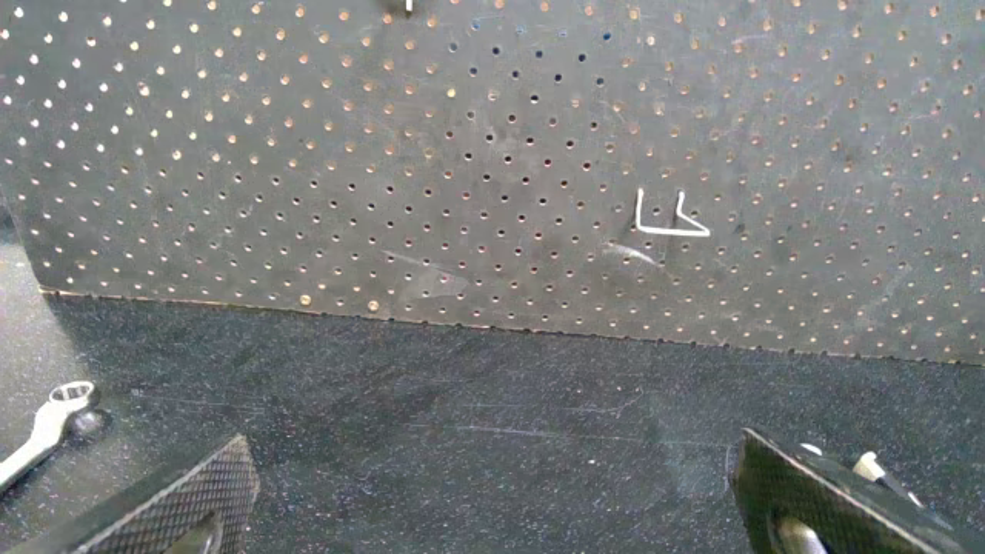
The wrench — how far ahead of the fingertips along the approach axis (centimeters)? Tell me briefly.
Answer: Estimated 14.7 cm.
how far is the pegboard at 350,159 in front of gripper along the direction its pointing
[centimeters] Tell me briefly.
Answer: Looks like 25.9 cm.
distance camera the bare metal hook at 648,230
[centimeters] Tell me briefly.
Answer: The bare metal hook at 648,230 sits about 34.5 cm away.
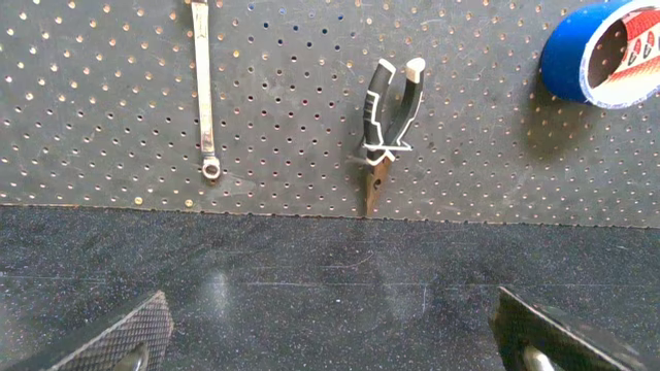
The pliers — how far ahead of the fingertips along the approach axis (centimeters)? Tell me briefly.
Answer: Estimated 24.9 cm.
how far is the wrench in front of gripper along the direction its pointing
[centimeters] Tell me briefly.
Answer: Looks like 24.0 cm.
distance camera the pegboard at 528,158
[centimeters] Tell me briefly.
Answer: The pegboard sits about 38.1 cm away.
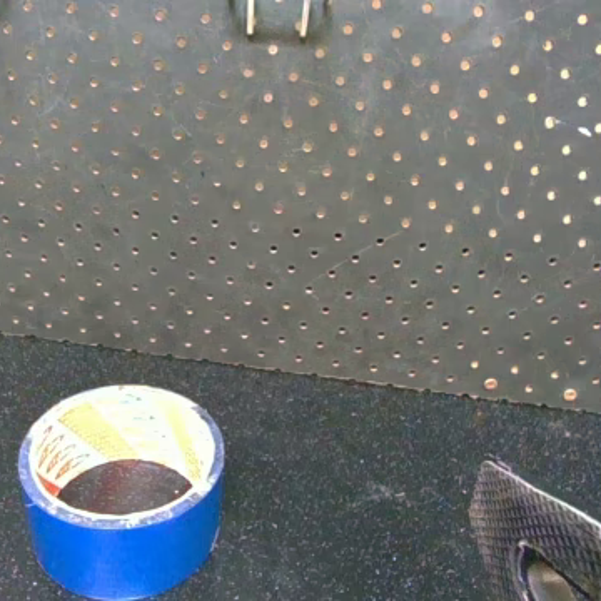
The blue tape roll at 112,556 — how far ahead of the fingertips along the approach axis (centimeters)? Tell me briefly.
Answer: Estimated 6.9 cm.
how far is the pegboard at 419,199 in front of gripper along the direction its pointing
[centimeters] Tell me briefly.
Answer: Looks like 24.4 cm.
